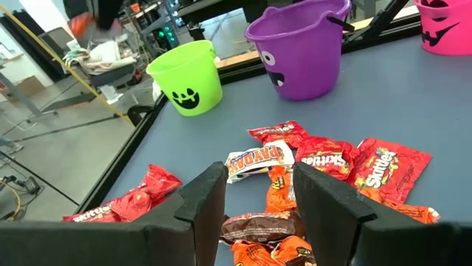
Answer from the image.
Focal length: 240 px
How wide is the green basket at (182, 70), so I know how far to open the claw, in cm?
Best guess: 11.8 cm.
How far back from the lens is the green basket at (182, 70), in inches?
About 17.4 in from the camera.
